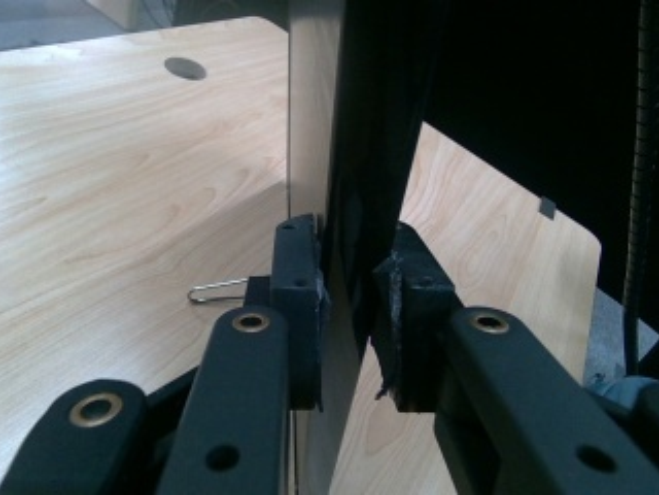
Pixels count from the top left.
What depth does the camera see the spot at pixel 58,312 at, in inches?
about 10.1 in
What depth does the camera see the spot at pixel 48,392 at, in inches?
about 8.9 in
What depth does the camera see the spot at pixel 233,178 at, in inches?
about 16.0 in
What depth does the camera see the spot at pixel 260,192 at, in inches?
about 16.0 in
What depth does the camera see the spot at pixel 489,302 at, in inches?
about 16.9 in
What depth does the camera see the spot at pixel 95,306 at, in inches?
about 10.6 in
